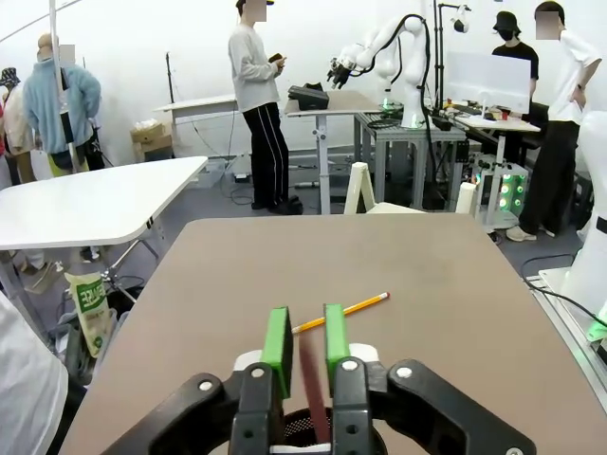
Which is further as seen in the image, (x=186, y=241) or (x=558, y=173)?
(x=558, y=173)

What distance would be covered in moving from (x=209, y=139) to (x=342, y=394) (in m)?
3.961

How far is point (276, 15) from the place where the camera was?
3.181m

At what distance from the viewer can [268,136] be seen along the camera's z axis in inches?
93.52

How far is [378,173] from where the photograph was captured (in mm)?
2148

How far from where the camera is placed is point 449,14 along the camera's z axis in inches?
90.95

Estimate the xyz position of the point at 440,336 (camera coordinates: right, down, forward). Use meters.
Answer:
(0.165, 0.124, 0.390)

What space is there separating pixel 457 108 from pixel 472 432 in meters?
2.703

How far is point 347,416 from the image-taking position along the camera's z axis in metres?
0.085

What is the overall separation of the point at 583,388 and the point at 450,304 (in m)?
0.222

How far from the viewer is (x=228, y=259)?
567 millimetres

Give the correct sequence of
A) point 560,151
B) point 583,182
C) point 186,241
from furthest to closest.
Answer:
point 583,182 > point 560,151 > point 186,241

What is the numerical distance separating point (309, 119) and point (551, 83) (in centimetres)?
289.1

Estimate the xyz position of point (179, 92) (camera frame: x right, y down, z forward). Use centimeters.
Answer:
(-147.4, -167.5, 358.1)

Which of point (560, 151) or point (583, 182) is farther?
point (583, 182)

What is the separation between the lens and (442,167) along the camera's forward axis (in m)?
2.586

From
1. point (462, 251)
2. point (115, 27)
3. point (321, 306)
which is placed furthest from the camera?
point (115, 27)

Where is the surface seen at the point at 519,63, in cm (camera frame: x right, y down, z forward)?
(138.3, -112.1, 173.4)

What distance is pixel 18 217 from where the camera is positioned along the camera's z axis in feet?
2.721

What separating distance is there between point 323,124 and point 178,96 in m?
2.406

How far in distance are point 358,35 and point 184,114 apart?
2.037 meters

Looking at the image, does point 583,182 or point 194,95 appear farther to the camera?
point 194,95

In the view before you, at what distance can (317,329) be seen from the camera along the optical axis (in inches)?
16.40
